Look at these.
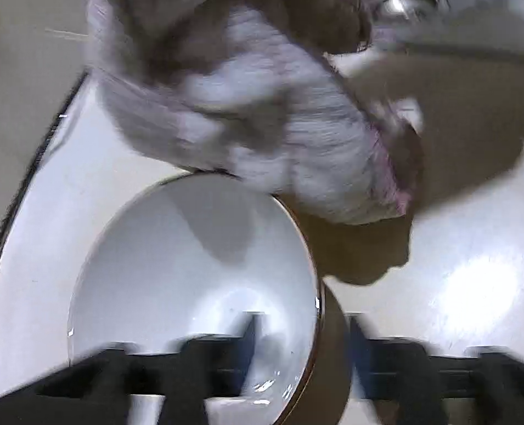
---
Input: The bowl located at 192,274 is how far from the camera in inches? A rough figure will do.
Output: 7 inches.
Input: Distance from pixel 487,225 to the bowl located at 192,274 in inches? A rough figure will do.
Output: 5 inches.
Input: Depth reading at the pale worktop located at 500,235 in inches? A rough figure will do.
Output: 6 inches.
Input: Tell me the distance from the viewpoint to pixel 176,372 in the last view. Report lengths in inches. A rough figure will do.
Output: 3 inches.
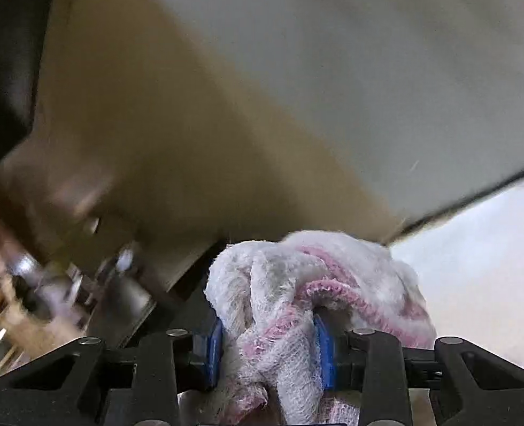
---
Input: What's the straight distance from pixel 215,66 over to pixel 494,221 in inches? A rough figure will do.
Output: 16 inches.
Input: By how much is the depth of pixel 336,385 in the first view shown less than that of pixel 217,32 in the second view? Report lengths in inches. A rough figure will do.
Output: 13 inches.
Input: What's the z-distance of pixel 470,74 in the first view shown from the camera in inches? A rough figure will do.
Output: 8 inches.
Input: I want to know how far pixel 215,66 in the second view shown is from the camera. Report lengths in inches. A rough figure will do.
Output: 21 inches.
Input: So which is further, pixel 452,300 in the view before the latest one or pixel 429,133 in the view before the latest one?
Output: Pixel 429,133 in the view before the latest one.
